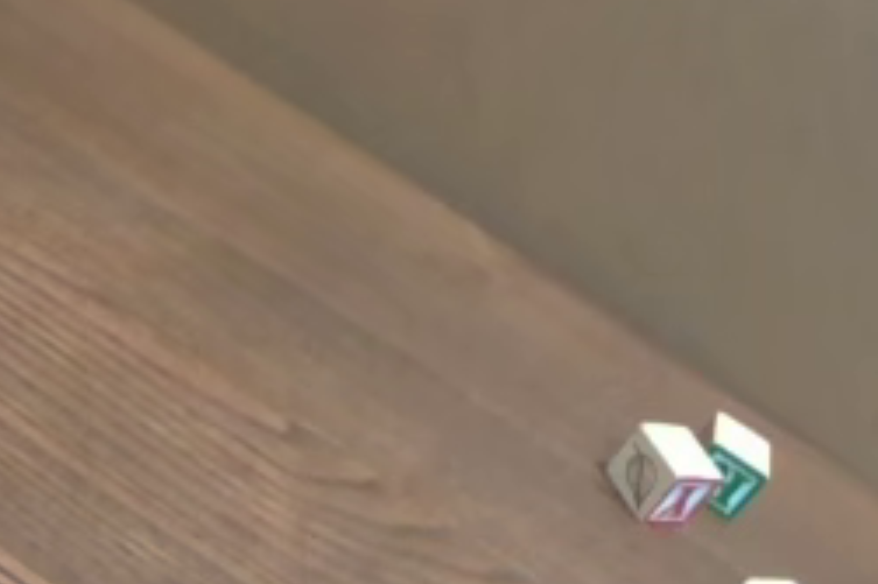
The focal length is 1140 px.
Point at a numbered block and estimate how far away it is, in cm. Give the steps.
Location: (659, 470)
Opposite edges: (630, 439), (697, 506)
Size in the image = √((697 - 630)² + (506 - 439)²) = 95 px
True size ≈ 3.9 cm
Distance = focal length · true size / size in the image = 1140 · 3.9 / 95 = 46.8 cm
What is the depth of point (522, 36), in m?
0.617
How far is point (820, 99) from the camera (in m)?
0.577
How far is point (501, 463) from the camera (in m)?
0.458
